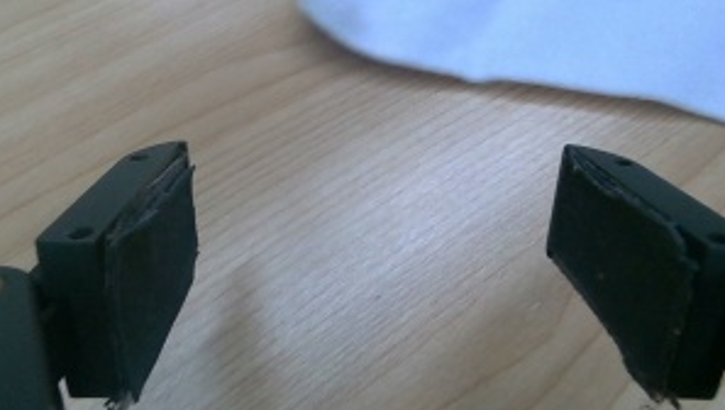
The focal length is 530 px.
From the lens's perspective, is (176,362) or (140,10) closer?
(176,362)

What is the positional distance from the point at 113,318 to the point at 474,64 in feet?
0.398

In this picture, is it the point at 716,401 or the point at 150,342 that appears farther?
the point at 716,401

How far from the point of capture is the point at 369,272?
13.2 cm

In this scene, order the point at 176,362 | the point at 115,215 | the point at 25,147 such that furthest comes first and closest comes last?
the point at 25,147, the point at 176,362, the point at 115,215

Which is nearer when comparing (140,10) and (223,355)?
(223,355)

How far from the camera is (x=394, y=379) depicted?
0.403ft

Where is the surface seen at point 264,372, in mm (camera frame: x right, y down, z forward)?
(-23, 39, 122)

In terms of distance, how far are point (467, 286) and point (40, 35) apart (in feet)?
0.482

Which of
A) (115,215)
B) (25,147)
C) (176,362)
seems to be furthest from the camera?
(25,147)

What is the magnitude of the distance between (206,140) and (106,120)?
0.098 feet

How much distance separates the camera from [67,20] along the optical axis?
0.160 metres

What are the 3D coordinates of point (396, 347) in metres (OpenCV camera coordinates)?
(0.008, 0.033, 0.126)

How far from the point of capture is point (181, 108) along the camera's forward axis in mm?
149

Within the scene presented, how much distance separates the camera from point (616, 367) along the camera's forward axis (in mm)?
126

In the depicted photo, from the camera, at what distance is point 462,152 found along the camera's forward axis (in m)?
0.146

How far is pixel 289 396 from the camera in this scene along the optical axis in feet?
0.395

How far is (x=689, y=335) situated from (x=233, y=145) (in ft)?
0.376

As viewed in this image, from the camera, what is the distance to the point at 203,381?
12.1 cm

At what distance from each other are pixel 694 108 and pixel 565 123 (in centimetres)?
3.8

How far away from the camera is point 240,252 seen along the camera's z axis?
0.436 feet

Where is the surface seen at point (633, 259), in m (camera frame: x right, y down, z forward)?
(0.035, 0.007, 0.070)

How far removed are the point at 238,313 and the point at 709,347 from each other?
0.313 ft
